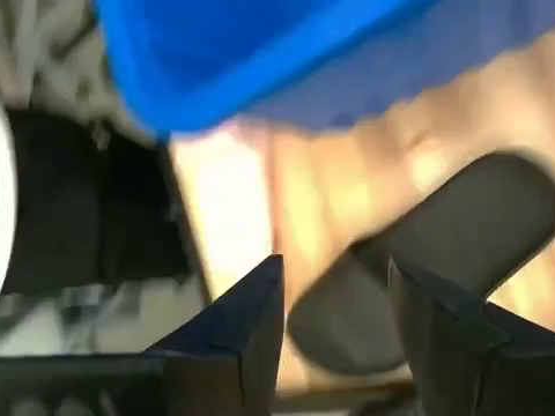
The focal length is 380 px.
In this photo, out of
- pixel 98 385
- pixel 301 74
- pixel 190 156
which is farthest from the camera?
pixel 190 156

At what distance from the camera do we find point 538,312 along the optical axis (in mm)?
258

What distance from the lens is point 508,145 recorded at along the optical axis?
25.9cm

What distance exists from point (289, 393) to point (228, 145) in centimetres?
25.8

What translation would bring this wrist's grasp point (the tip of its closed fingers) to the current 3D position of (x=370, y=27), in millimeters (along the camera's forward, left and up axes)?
(32, -16, 86)

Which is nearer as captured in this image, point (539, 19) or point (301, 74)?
point (301, 74)

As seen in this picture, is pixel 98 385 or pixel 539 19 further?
pixel 539 19

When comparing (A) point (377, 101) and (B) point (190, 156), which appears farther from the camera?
(B) point (190, 156)

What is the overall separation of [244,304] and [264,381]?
1.7 centimetres

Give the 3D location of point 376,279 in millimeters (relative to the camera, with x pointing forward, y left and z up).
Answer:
(306, -82, -58)

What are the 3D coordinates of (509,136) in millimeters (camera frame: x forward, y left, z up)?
(257, -167, 51)

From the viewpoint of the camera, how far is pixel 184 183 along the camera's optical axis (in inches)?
16.80

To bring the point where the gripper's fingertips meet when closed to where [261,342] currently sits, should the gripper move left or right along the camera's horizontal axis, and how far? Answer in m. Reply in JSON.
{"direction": "left", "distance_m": 0.023}

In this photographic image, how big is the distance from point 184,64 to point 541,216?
256mm

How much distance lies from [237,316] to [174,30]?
213mm

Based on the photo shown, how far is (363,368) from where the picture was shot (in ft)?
1.069

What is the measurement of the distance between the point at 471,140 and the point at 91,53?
1764 mm

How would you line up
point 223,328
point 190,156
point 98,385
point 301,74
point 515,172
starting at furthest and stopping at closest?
1. point 190,156
2. point 515,172
3. point 301,74
4. point 223,328
5. point 98,385

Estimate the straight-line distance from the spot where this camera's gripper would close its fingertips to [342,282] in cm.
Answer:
22.5

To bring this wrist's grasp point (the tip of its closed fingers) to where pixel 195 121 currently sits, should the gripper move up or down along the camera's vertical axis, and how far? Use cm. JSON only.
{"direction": "up", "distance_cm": 5.9}

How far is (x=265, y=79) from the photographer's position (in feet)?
0.537

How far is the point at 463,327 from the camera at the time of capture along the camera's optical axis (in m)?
0.066

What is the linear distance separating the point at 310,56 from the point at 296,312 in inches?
10.27

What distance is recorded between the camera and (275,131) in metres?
0.370

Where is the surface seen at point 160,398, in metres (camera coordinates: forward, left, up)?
(0.036, 0.011, -0.018)

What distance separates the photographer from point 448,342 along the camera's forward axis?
7.2 centimetres

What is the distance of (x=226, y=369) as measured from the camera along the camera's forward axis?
0.167 feet
